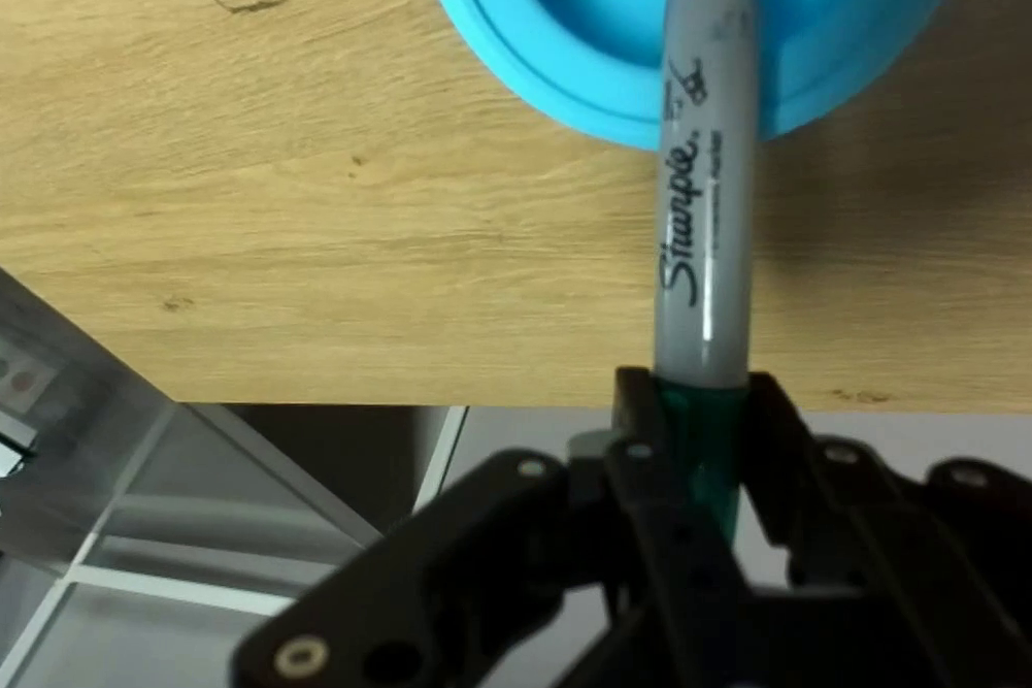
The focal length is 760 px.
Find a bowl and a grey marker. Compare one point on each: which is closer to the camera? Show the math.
Bowl: at (563, 32), depth ~ 18.1 cm
Grey marker: at (709, 58), depth ~ 14.9 cm
Compare the depths: 14.9 < 18.1
Closer: grey marker
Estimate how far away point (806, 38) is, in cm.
16.4
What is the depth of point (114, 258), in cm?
42.6
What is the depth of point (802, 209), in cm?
28.6
